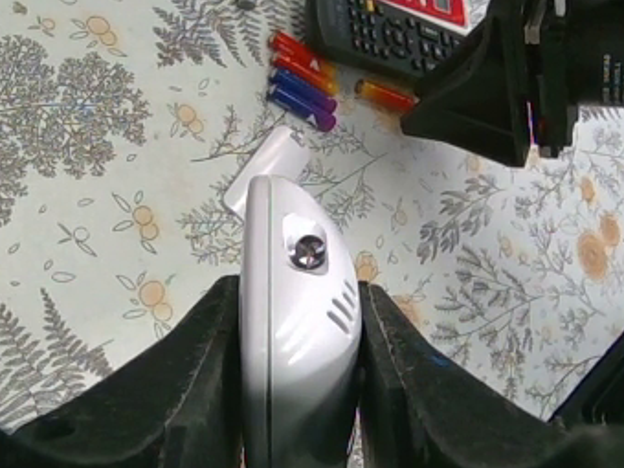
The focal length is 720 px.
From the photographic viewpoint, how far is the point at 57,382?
11.66 inches

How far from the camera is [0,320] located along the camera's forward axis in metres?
0.288

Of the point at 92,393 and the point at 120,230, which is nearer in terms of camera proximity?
the point at 92,393

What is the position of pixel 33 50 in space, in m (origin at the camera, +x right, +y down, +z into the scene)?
(-0.126, -0.083, 0.322)

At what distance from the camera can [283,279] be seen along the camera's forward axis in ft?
0.353

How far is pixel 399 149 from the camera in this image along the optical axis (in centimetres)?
45.5

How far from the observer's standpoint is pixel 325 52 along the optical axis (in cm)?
40.9

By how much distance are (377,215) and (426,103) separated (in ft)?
0.235

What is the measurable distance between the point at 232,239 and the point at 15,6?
148 mm

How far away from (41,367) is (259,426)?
212 mm

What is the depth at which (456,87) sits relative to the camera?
387 mm

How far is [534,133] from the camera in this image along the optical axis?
14.87 inches

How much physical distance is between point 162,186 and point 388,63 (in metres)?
0.166

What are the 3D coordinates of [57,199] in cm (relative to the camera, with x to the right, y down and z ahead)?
(-11.1, -1.5, 31.3)

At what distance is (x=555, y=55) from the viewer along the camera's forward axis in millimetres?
330

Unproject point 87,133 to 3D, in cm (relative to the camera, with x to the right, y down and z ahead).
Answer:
(-10.3, -4.6, 32.9)

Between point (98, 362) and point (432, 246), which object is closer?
point (98, 362)

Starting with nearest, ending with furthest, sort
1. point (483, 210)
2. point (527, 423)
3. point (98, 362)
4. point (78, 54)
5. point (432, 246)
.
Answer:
1. point (527, 423)
2. point (98, 362)
3. point (78, 54)
4. point (432, 246)
5. point (483, 210)

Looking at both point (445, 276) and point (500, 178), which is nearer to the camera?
point (445, 276)

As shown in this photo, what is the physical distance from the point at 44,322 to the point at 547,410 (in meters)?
0.338

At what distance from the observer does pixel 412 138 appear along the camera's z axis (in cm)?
46.5

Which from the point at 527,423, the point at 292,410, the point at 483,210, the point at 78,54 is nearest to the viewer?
the point at 527,423

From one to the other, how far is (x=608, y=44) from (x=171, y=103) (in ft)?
0.696
